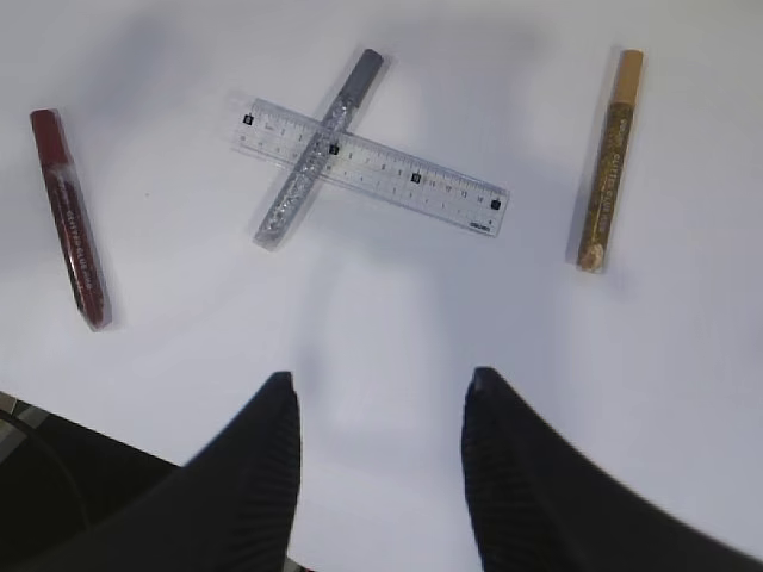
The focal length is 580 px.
Test item: indicate whether the red glue pen @ 70,215 is located left or right of the gripper. -> left
Side offset from my fingertips to the gold glue pen @ 610,156? [inches] No need to be exact. -> 5 right
right of the claw: the silver glue pen @ 318,148? Answer yes or no. -> No.
What is the projected distance from the fingertips to the silver glue pen @ 318,148 along the approach direction? [inches] No need to be exact. -> 10
